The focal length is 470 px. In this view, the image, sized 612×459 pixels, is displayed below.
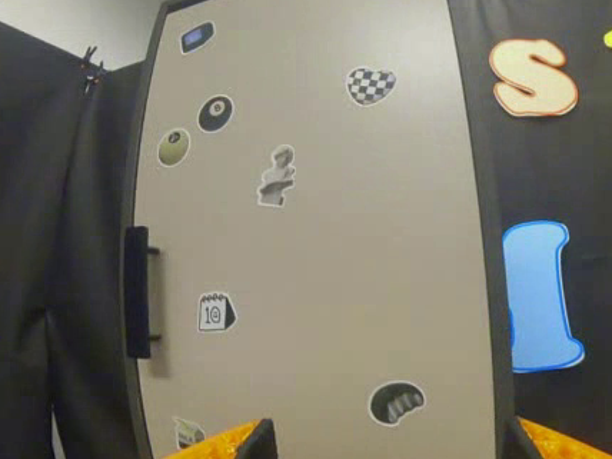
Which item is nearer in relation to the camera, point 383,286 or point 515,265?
point 383,286

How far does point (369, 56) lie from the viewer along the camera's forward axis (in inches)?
15.81

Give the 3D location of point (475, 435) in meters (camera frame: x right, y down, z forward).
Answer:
(0.124, 0.181, 0.300)

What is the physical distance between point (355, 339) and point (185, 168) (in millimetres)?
267

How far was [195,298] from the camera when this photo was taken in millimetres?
435

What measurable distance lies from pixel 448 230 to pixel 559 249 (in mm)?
595

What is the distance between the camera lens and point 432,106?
364 mm

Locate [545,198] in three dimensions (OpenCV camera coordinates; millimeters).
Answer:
(477, -74, 823)

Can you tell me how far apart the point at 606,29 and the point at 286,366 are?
1017mm

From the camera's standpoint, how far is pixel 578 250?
77.0 cm

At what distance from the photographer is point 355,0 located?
1.392 ft

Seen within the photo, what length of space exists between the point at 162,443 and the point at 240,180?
12.81 inches

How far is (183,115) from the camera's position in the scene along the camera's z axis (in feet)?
1.61

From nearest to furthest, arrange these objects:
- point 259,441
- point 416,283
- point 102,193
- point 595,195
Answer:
point 259,441 < point 416,283 < point 595,195 < point 102,193

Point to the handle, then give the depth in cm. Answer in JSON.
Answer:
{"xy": [137, 292], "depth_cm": 42.6}

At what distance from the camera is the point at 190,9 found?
21.14 inches

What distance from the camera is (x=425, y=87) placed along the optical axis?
370mm

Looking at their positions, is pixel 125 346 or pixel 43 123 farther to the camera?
pixel 43 123
